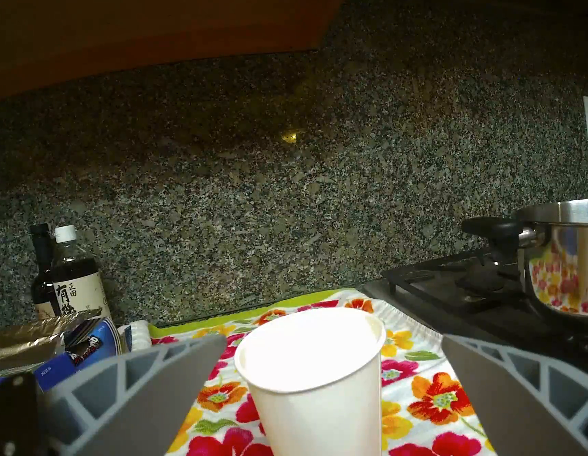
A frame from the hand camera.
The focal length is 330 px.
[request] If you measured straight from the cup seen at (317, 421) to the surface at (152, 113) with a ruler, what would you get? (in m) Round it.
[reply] 0.58 m.
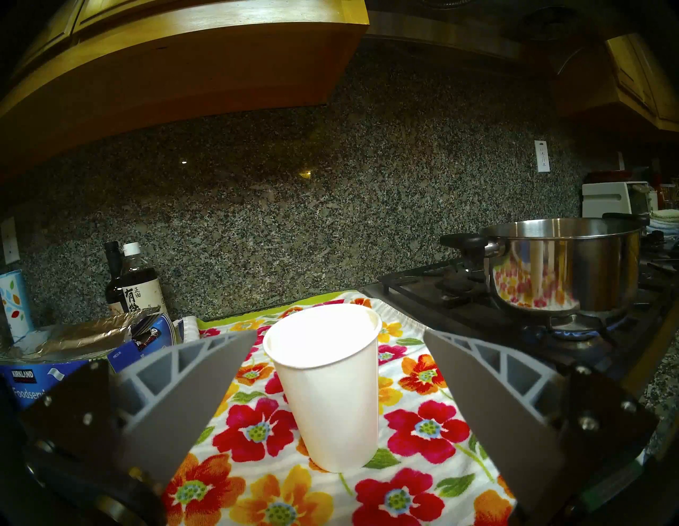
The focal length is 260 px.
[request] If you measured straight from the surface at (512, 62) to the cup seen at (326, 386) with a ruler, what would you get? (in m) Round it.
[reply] 1.05 m.
